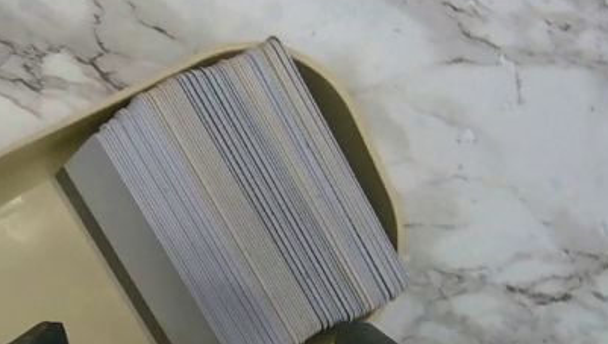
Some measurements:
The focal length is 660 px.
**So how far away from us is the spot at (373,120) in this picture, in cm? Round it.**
It's about 26 centimetres away.

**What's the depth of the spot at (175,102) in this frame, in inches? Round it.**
7 inches from the camera.

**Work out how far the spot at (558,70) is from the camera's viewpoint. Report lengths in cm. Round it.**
Looks like 29 centimetres.

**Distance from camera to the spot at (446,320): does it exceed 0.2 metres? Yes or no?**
Yes

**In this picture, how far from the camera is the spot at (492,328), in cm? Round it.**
About 27 centimetres.

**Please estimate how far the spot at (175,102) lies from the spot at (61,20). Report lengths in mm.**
About 75 millimetres, straight-line.

